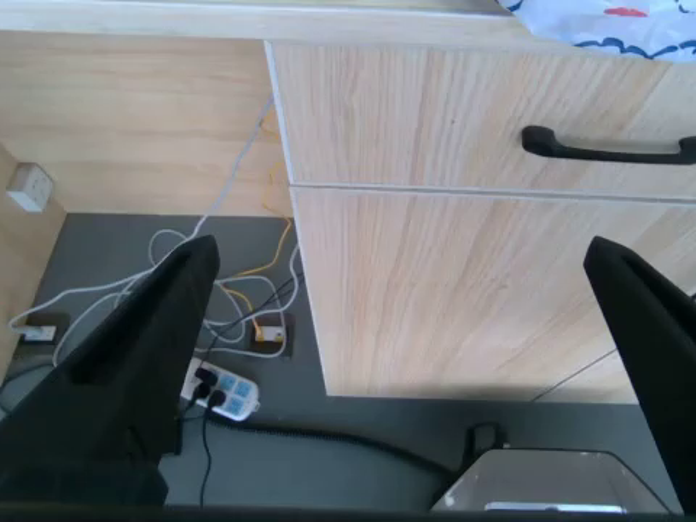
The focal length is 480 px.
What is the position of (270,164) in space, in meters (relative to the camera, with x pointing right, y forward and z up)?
(-0.160, 1.022, 0.201)

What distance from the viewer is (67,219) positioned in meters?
1.18

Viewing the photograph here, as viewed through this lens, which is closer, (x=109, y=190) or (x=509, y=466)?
(x=509, y=466)

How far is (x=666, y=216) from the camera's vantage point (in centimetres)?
39.1

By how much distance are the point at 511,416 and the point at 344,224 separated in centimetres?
77.7

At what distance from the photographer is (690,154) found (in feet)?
1.01

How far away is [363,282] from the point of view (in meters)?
0.52

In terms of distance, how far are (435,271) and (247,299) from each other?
2.238 feet

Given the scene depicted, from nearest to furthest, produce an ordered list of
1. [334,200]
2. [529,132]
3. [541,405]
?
[529,132] < [334,200] < [541,405]

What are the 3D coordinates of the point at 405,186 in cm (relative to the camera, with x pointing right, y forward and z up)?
(4.5, 37.2, 5.7)

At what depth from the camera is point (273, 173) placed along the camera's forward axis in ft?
3.45

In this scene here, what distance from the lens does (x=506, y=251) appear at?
45.2cm

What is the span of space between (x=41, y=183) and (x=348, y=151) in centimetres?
99.1

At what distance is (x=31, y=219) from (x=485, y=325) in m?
1.00

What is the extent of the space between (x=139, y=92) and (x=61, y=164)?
12.33 inches

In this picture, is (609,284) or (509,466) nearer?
(609,284)

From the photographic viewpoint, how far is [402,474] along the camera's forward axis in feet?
3.16

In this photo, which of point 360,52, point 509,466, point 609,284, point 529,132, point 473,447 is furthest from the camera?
point 473,447

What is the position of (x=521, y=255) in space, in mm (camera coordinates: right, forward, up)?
(168, 457, 4)

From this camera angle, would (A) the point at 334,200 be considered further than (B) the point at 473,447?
No

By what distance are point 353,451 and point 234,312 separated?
15.52 inches

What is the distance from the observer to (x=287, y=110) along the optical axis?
1.001ft

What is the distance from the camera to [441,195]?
38.0 centimetres
